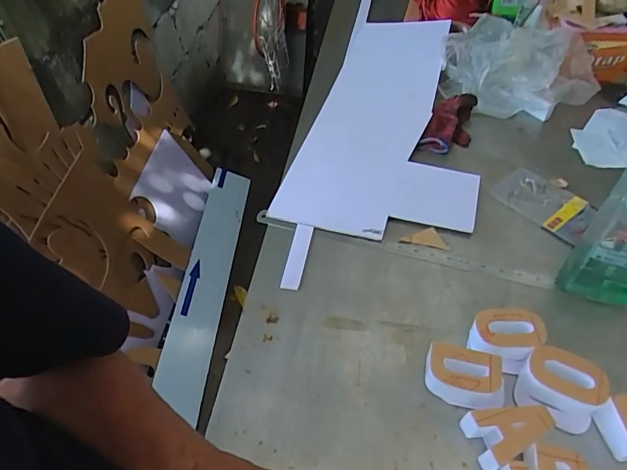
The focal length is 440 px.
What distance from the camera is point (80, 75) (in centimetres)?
119.5

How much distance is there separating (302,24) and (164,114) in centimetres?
96.4

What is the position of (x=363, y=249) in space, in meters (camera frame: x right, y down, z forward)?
(0.080, 0.023, 0.709)

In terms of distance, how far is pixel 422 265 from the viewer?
0.690 meters

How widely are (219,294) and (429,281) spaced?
0.997 m

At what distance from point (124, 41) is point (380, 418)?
53.39 inches

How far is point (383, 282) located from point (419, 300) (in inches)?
2.27

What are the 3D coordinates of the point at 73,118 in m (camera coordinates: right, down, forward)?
(-0.643, -0.311, 1.166)

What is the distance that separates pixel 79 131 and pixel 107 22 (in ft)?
1.144

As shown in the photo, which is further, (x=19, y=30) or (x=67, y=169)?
(x=67, y=169)

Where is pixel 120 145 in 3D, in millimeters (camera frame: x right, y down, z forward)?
(-608, -281, 1375)

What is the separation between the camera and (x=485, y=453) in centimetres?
50.7

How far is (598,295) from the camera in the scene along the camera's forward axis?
63.8 centimetres

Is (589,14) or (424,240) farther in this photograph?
(589,14)

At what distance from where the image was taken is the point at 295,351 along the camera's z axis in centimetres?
61.1

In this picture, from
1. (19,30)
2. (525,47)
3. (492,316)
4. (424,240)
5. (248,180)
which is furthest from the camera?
(248,180)

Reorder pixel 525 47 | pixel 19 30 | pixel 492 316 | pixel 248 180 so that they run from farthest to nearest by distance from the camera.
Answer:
pixel 248 180
pixel 19 30
pixel 525 47
pixel 492 316

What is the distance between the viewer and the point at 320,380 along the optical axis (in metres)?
0.585

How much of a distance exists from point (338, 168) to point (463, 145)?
0.247 m

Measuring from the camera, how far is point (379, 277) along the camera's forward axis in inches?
26.56

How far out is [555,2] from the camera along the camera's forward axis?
37.64 inches

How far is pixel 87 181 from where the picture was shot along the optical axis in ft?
4.017

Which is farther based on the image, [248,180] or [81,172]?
[248,180]
